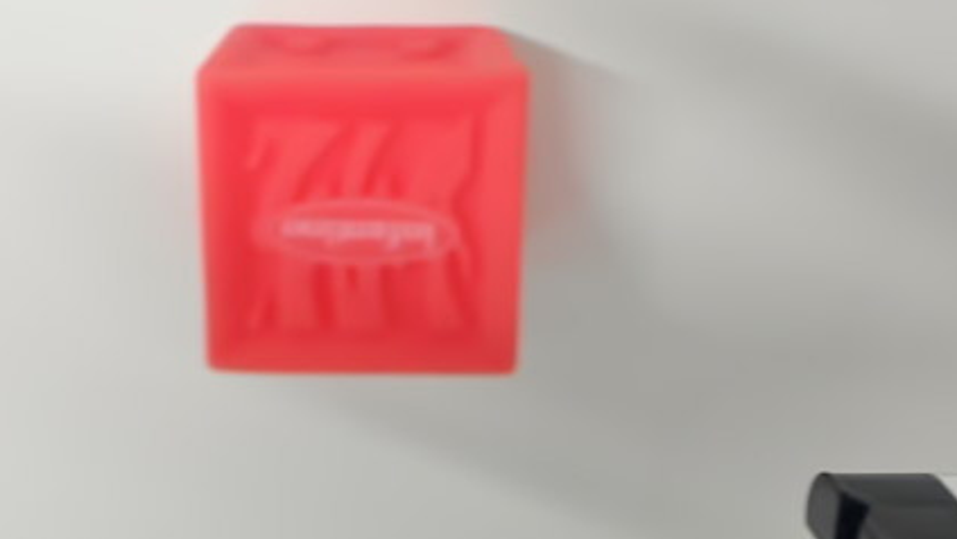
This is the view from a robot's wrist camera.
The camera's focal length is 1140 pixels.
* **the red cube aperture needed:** 5.2 centimetres.
